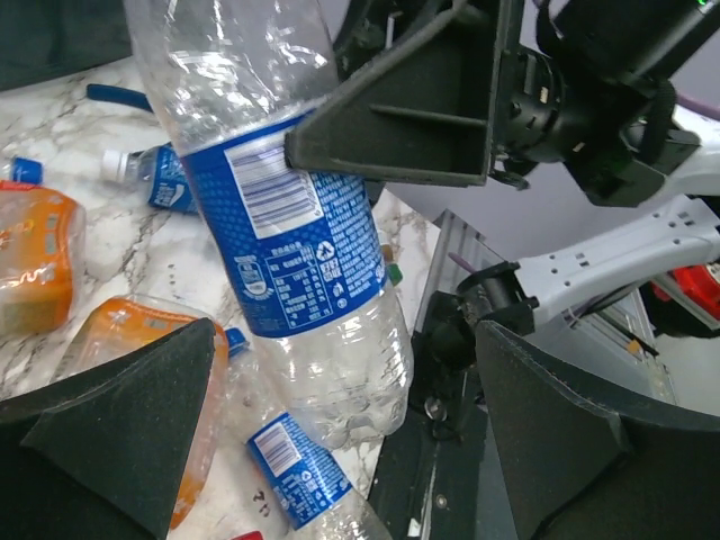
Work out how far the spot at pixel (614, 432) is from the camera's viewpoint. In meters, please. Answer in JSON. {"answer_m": 0.067}
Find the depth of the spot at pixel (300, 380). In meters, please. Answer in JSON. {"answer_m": 0.175}
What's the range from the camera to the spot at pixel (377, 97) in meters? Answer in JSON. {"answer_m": 0.156}
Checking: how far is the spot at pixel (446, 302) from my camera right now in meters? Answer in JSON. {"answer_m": 0.611}
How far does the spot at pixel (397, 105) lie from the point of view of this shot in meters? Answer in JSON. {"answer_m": 0.161}
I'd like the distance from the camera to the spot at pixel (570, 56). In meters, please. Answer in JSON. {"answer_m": 0.228}
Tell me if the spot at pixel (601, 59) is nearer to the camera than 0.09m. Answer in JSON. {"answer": false}
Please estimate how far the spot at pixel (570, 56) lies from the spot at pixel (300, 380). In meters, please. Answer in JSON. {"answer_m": 0.212}
